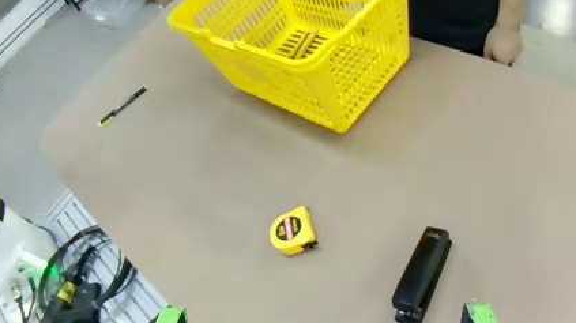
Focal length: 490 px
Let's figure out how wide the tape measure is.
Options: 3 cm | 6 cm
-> 6 cm
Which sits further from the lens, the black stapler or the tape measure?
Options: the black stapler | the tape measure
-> the tape measure
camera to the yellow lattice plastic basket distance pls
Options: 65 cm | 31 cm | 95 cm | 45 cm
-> 95 cm
